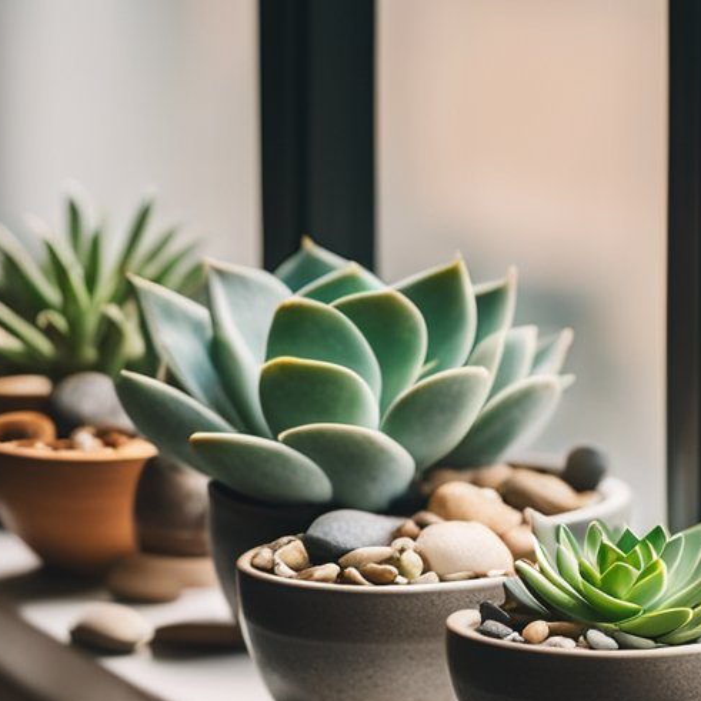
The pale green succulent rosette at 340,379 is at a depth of 1054 mm.
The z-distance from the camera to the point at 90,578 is 1305 mm.
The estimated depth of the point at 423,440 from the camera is 1079 mm.
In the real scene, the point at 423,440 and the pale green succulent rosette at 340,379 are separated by 41 mm, point to point.
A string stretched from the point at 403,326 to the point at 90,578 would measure 283 mm.
